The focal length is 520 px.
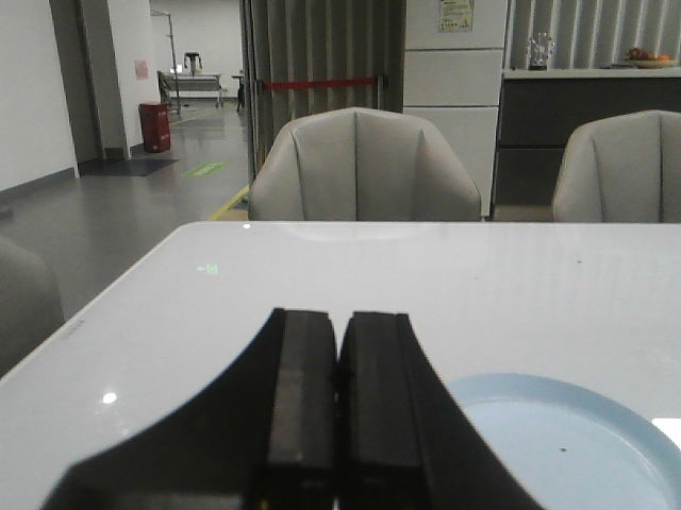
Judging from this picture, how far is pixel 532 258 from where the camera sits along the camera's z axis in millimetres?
751

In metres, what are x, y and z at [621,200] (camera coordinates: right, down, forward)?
(0.566, -0.063, 1.061)

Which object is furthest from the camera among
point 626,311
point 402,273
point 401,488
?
point 402,273

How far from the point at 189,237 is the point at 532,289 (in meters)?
0.541

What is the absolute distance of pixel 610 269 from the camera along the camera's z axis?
707 millimetres

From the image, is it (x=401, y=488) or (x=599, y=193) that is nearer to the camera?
(x=401, y=488)

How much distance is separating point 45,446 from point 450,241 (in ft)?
1.986

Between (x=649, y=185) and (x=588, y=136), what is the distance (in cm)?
15.5

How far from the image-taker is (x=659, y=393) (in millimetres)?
444

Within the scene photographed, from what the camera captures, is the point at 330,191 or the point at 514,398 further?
the point at 330,191

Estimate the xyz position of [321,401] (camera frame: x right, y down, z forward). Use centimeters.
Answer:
(-0.3, 2.8, 8.5)

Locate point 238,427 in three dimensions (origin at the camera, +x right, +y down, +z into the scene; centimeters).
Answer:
(-1.5, 2.8, 7.6)

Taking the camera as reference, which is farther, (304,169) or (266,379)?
(304,169)

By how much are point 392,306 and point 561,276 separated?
9.54 inches

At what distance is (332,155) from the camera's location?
1196 mm

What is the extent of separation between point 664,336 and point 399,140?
2.474 feet

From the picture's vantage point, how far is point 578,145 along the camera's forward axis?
3.526ft

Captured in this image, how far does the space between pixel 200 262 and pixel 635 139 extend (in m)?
0.895

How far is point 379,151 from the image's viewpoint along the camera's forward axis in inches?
47.28

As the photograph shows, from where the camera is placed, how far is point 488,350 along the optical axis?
1.688 feet

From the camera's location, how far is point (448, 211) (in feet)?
3.686

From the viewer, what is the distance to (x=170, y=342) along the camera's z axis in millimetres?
543

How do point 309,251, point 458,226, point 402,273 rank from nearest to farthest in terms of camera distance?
point 402,273, point 309,251, point 458,226
